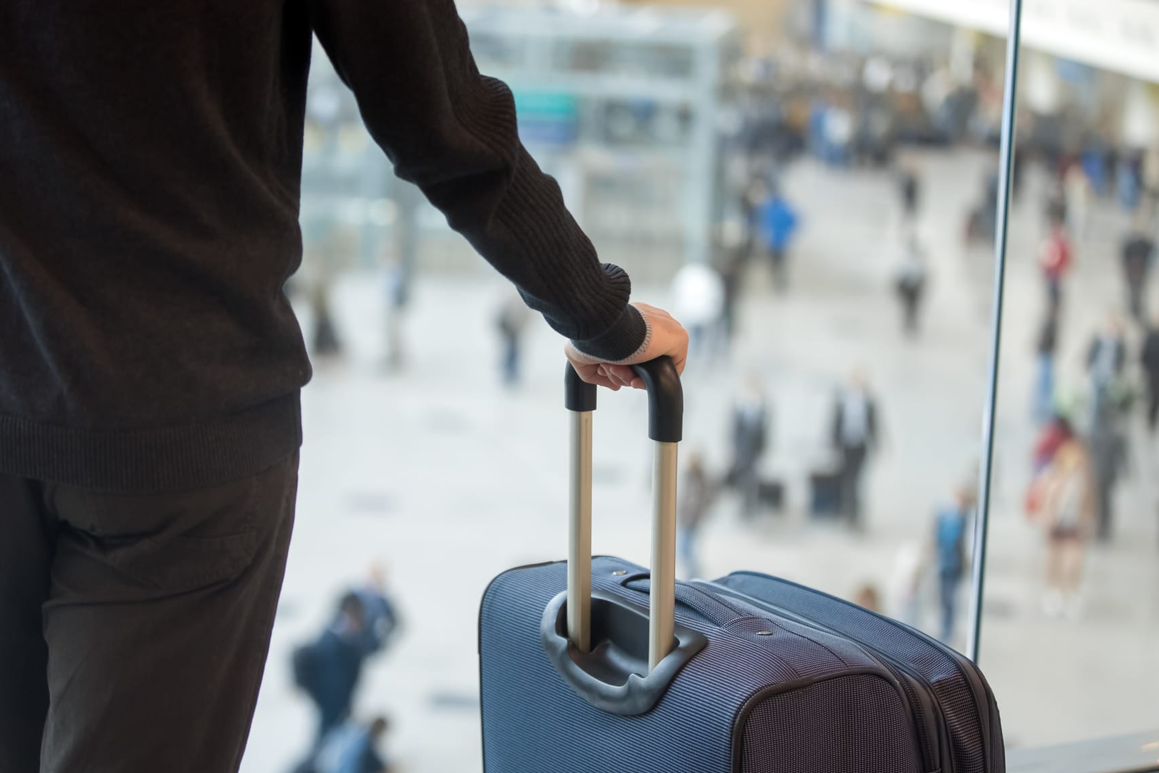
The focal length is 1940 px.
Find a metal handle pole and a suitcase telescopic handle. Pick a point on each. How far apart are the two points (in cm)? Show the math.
Metal handle pole: pixel (579, 531), depth ≈ 186.2 cm
Suitcase telescopic handle: pixel (661, 501), depth ≈ 174.7 cm
Gap across the image ≈ 7.6 cm
Depth gap = 186.2 - 174.7 = 11.5 cm
Distance = √(gap across the image² + depth gap²) = √(7.6² + 11.5²) = 13.8 cm
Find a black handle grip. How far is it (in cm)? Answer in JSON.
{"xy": [656, 396], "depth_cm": 173.1}
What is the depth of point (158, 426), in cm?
146.7
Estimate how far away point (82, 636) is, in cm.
148.6
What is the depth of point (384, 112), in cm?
150.2
